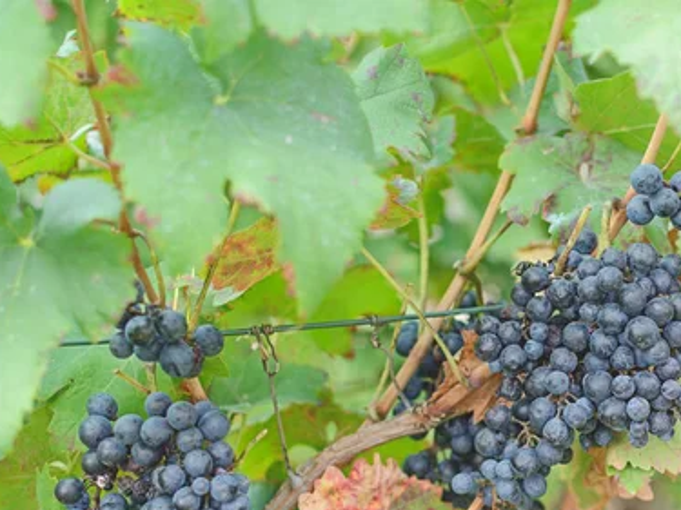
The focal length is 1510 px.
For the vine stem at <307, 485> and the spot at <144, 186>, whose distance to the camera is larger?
The vine stem at <307, 485> sits farther back.

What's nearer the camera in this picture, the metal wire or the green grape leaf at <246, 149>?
I'd say the green grape leaf.

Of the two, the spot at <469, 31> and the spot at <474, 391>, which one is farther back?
It would be the spot at <469, 31>.

